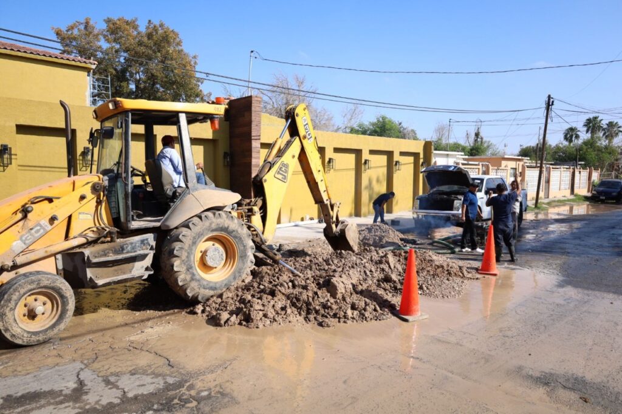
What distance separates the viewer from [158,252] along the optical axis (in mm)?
6113

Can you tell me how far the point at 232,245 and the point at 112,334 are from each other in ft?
5.94

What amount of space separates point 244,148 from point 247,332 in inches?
126

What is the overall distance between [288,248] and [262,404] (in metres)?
6.28

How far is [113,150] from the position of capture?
596 centimetres

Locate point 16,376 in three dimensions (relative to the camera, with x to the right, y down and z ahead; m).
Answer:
(-2.73, 1.57, 4.22)

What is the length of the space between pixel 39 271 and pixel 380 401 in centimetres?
377

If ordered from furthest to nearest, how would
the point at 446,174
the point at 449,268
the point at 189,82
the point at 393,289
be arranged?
the point at 189,82, the point at 446,174, the point at 449,268, the point at 393,289

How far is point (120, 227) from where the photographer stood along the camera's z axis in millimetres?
5758

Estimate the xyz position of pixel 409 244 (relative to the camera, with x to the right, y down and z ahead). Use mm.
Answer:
(2486, 941, 11484)

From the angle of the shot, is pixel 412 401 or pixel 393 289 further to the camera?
pixel 393 289

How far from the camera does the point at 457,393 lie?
400 centimetres

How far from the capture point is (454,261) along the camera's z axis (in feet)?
31.7

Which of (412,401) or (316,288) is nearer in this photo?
(412,401)

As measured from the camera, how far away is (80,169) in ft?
35.9

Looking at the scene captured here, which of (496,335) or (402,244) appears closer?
(496,335)

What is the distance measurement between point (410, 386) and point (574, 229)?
14.6 metres

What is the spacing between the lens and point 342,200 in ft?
60.1

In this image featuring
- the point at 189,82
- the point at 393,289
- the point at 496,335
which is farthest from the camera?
the point at 189,82

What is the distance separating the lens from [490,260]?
8.75 meters

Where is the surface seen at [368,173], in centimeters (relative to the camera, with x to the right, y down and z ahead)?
(245, -141, 1944)

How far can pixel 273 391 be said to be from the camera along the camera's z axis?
3.99 metres

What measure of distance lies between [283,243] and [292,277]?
5.28 metres
